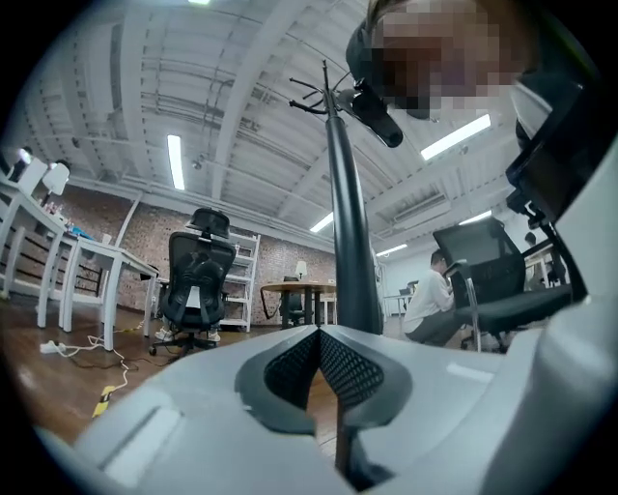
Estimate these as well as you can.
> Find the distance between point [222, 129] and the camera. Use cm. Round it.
approx. 146 cm
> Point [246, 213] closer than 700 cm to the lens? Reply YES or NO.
YES
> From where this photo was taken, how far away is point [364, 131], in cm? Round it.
approx. 164 cm
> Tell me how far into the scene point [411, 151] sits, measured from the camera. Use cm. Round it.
approx. 201 cm
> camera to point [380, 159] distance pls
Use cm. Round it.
approx. 227 cm
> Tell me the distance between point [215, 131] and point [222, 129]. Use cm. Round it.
approx. 49 cm
